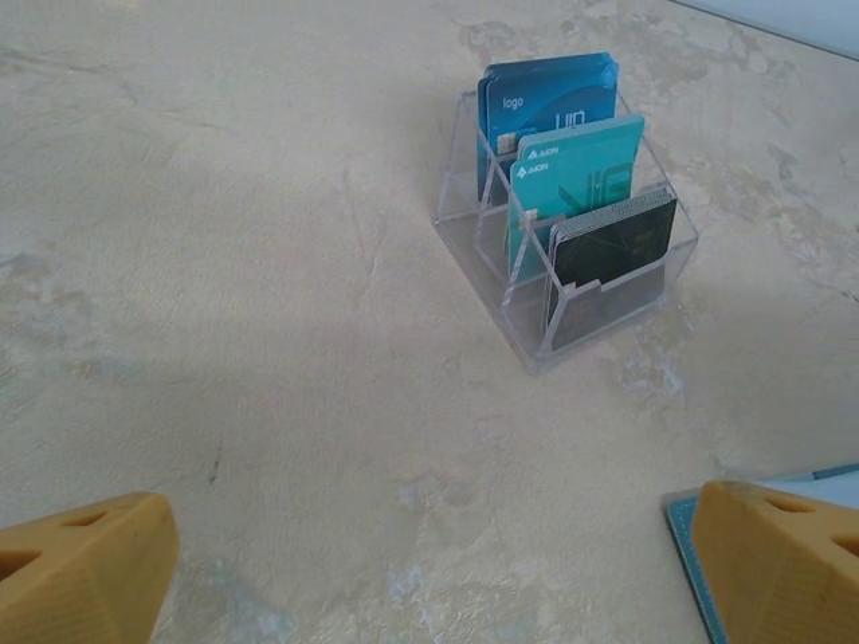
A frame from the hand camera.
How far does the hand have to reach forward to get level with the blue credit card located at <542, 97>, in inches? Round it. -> approx. 8 inches
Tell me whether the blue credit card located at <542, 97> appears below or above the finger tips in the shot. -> above
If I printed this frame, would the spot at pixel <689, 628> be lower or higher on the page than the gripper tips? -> lower
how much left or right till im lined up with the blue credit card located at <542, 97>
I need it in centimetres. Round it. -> 5 centimetres to the right
